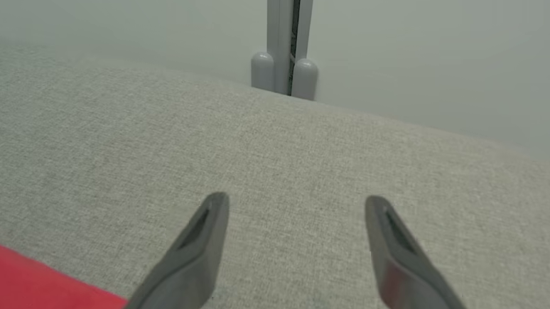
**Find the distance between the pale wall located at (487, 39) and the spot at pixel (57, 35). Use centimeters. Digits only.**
70.1

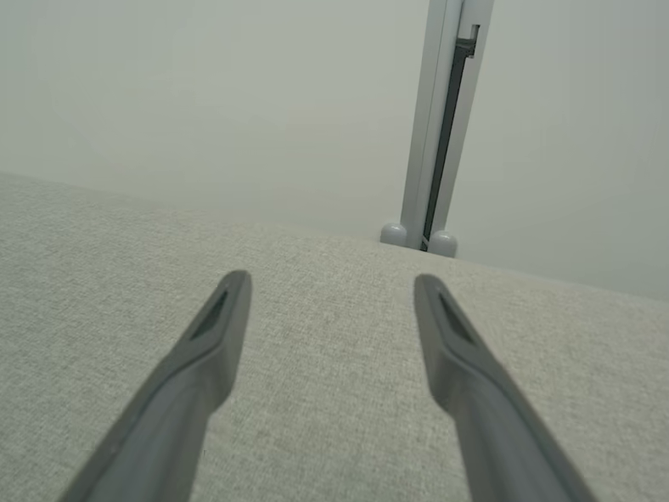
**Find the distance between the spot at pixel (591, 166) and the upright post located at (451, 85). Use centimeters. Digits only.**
18.9

